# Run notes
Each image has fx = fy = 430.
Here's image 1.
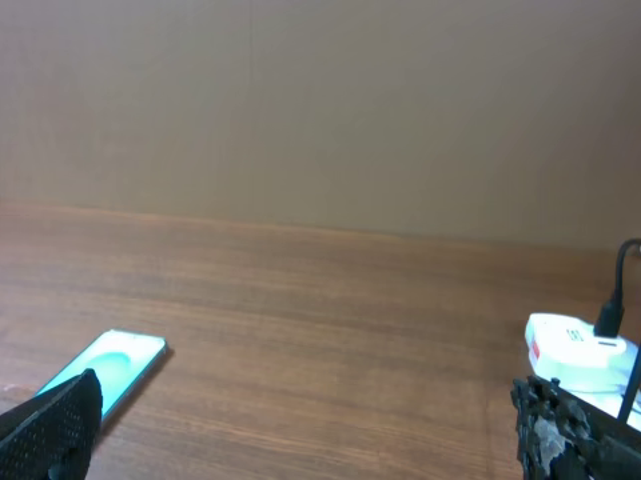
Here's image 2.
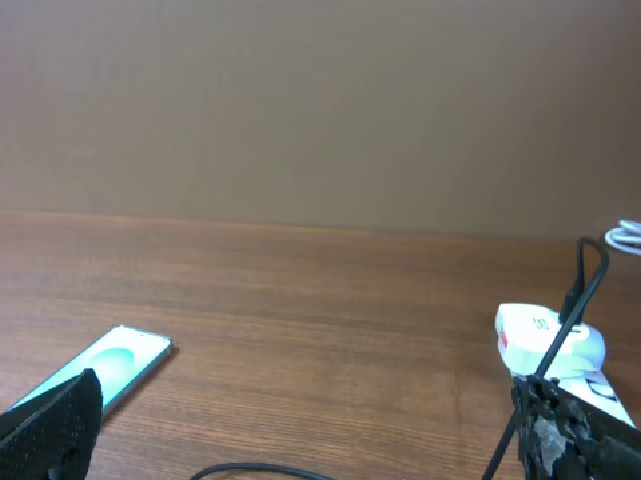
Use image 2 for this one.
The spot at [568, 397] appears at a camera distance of 0.08m.
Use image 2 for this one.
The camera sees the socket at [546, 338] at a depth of 0.32m.
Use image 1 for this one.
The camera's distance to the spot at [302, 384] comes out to 0.36m.
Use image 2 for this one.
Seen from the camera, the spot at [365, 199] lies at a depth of 0.62m.
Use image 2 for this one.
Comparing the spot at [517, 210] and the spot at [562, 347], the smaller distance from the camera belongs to the spot at [562, 347].
